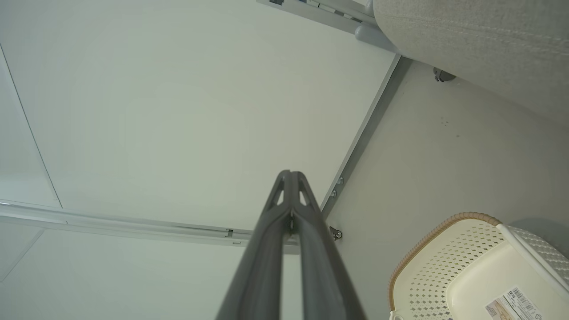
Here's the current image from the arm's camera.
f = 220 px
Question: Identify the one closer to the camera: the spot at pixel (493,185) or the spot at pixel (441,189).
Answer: The spot at pixel (493,185) is in front.

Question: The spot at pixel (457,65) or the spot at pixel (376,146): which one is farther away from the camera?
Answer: The spot at pixel (376,146) is more distant.

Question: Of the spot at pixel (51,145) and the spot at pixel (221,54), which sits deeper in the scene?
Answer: The spot at pixel (51,145), I'd say.

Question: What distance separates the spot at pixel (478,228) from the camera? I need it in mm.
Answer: Close to 356 mm.

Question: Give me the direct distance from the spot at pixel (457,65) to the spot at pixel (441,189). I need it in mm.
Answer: About 400 mm.

